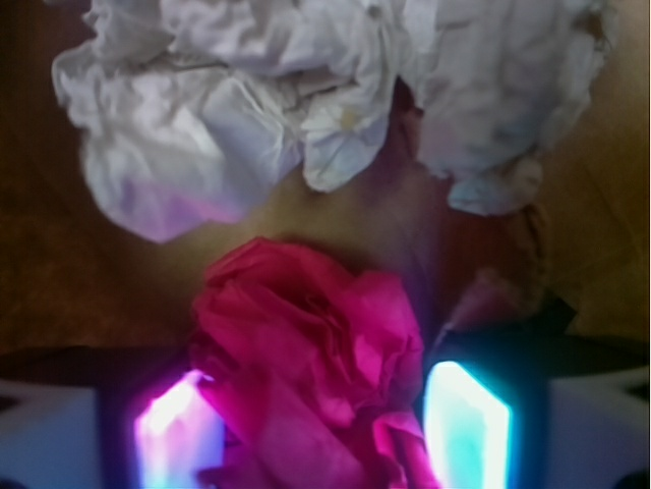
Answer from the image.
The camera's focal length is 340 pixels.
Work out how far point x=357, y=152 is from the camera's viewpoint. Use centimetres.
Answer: about 4.4 centimeters
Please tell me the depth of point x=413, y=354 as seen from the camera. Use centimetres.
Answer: about 6.7 centimeters
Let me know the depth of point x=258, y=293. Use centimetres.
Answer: about 6.4 centimeters
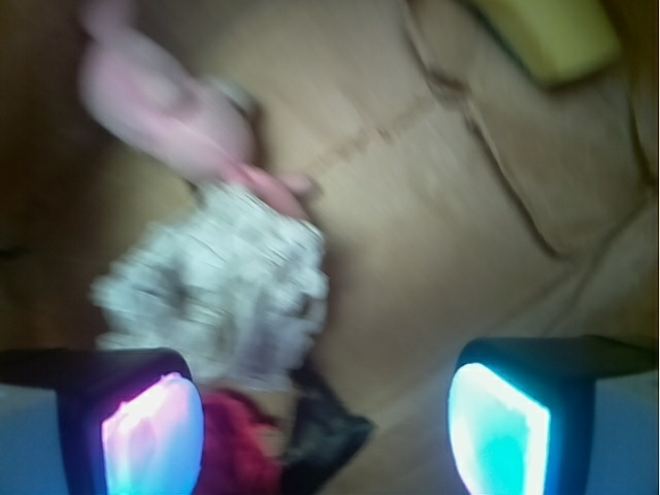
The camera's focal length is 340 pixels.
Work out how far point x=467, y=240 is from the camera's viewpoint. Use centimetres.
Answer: about 12.9 centimeters
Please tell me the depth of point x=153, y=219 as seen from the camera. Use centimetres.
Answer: about 14.5 centimeters
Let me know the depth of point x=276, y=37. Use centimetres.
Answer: about 13.7 centimeters
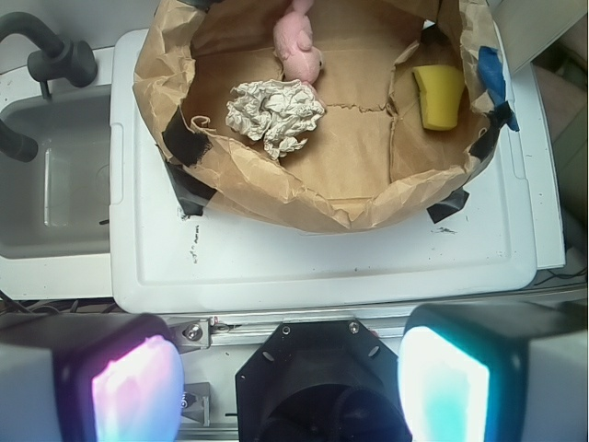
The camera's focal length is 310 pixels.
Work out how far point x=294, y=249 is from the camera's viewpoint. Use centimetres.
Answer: about 28.0 centimeters
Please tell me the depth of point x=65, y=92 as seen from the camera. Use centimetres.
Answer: about 31.8 centimeters
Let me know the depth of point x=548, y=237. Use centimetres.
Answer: about 27.2 centimeters
